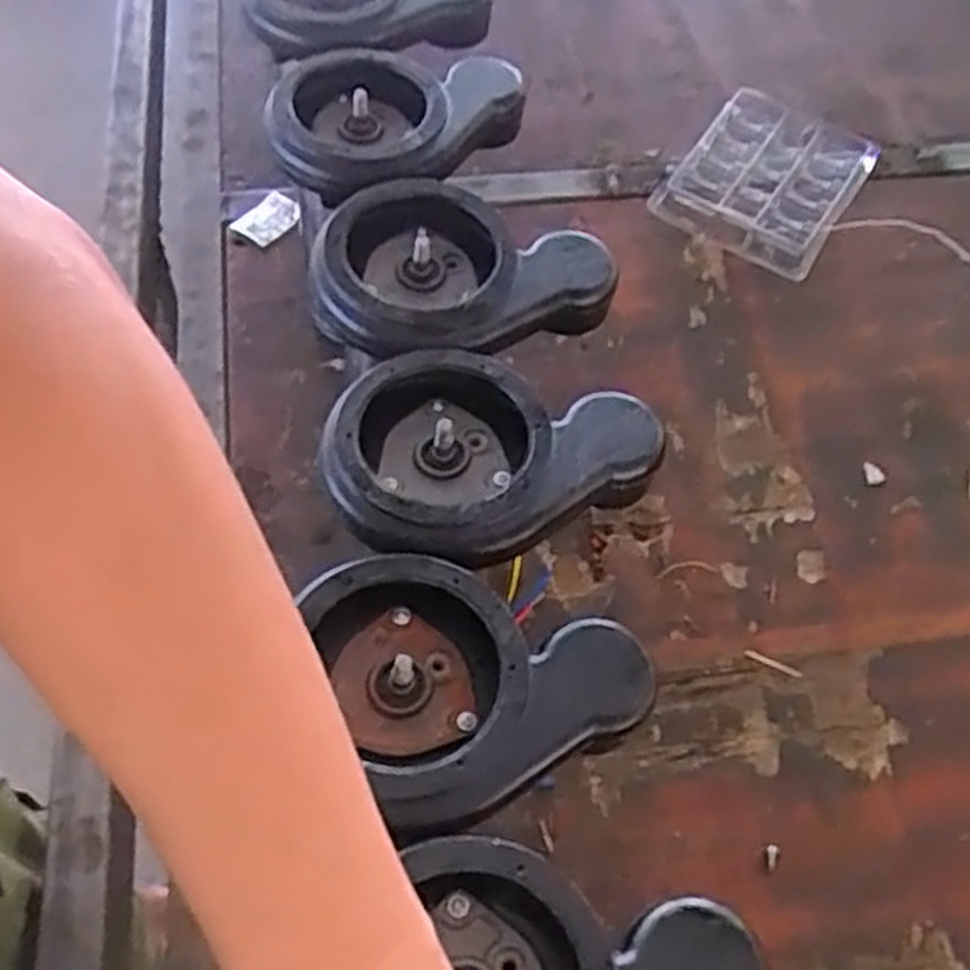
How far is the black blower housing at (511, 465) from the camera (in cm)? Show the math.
Endpoints: (321, 432), (641, 495)
True size ≈ 16.4 cm
Size in the image = √((641 − 321)² + (495 − 432)²) = 326 px
Focal length ≈ 990 px
Distance from the camera = focal length × true size / size in the image = 990 × 16.4 / 326 = 49.8 cm
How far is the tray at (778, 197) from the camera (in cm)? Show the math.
Endpoints: (692, 147), (841, 216)
True size ≈ 14.3 cm
Size in the image = √((841 − 692)² + (216 − 147)²) = 164 px
Distance from the camera = focal length × true size / size in the image = 990 × 14.3 / 164 = 86.3 cm
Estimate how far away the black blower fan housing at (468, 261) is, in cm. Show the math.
Endpoints: (308, 277), (612, 255)
True size ≈ 17.4 cm
Size in the image = √((612 − 308)² + (277 − 255)²) = 305 px
Distance from the camera = focal length × true size / size in the image = 990 × 17.4 / 305 = 56.5 cm
